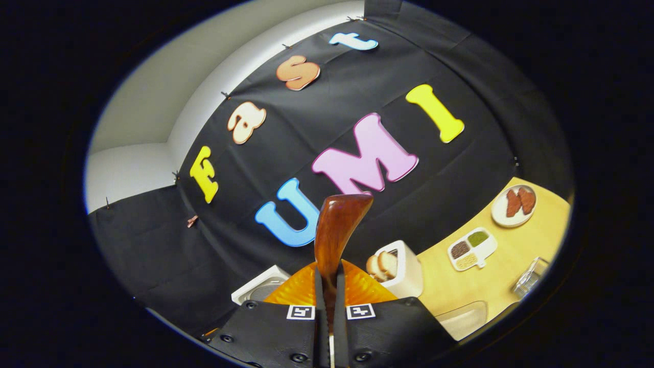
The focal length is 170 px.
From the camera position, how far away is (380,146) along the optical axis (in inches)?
23.89

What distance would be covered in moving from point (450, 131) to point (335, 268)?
763mm

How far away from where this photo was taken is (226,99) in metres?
0.717

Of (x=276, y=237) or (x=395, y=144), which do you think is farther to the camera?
(x=276, y=237)

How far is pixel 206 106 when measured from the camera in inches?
29.46

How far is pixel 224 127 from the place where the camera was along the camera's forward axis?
0.739m

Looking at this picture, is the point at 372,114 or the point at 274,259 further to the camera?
the point at 274,259

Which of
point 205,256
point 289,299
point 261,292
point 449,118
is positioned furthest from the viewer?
point 205,256

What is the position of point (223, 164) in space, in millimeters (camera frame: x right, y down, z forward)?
(-569, -144, 748)

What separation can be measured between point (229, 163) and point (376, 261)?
0.840 m

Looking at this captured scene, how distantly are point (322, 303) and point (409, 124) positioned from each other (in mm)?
702

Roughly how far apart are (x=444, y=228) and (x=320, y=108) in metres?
0.830

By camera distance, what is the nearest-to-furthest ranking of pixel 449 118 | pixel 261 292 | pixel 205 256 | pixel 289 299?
pixel 289 299
pixel 261 292
pixel 449 118
pixel 205 256

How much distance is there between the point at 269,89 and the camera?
0.657 m

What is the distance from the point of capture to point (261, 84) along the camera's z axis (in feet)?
2.165

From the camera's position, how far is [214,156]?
74.5 centimetres

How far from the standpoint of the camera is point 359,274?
0.104 metres

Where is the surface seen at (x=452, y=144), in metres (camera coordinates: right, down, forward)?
(0.544, -0.211, 0.536)

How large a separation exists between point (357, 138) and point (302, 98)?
1.093 ft

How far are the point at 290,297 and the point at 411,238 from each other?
72.4cm

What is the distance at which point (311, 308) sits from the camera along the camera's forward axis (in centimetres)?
6.1

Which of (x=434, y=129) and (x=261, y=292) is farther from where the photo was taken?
(x=434, y=129)

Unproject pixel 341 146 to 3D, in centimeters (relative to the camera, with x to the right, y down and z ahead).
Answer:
(5.3, -18.6, 63.8)
